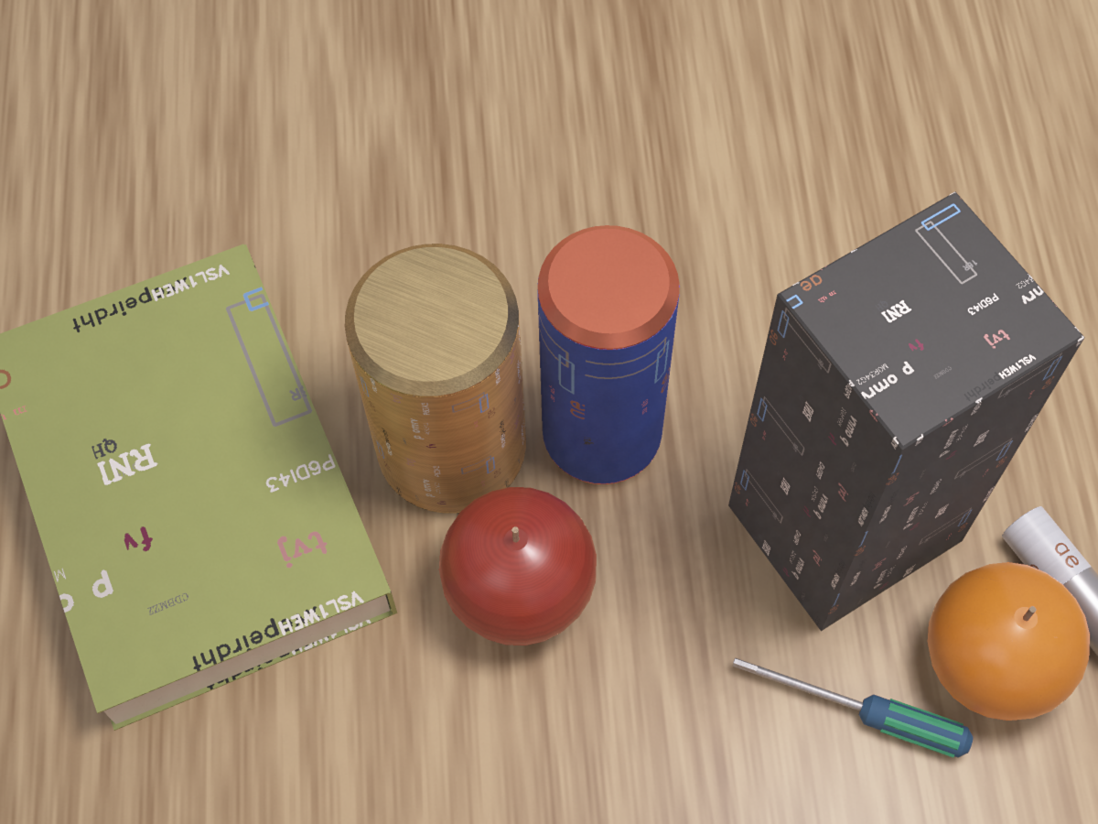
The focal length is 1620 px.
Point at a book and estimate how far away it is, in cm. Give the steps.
Position in the image: (183, 487)
Edges: (97, 298), (252, 672)
Span in the image = √((252 − 97)² + (672 − 298)²) = 405 px
True span ≈ 18.3 cm
Depth = focal length × true span / span in the image = 1620 × 18.3 / 405 = 73.2 cm
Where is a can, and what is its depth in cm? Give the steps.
Position in the image: (439, 374)
Edges: (362, 397), (521, 358)
Span in the image = √((521 − 362)² + (397 − 358)²) = 164 px
True span ≈ 6.4 cm
Depth = focal length × true span / span in the image = 1620 × 6.4 / 164 = 63.2 cm
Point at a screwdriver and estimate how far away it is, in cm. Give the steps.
Position in the image: (888, 716)
Edges: (734, 661), (970, 745)
Span in the image = √((970 − 734)² + (745 − 661)²) = 251 px
True span ≈ 9.9 cm
Depth = focal length × true span / span in the image = 1620 × 9.9 / 251 = 63.9 cm
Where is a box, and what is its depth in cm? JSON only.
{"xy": [893, 405], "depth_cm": 52.0}
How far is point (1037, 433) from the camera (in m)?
0.719
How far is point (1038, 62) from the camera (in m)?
0.807
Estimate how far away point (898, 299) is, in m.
0.537
